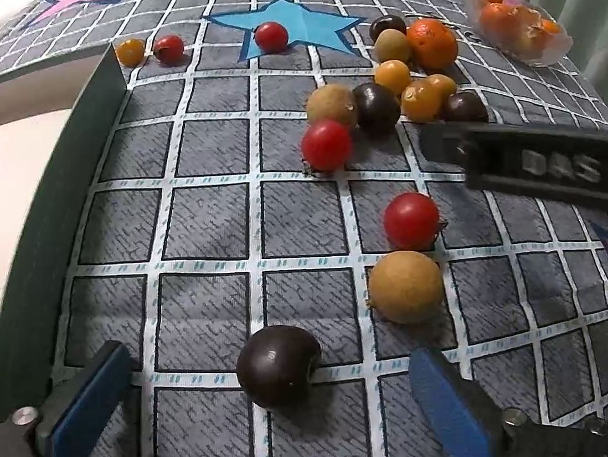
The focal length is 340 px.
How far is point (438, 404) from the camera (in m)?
0.085
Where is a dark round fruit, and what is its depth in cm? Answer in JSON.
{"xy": [276, 364], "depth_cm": 9.2}
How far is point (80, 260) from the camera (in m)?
0.128
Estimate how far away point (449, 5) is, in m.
0.283
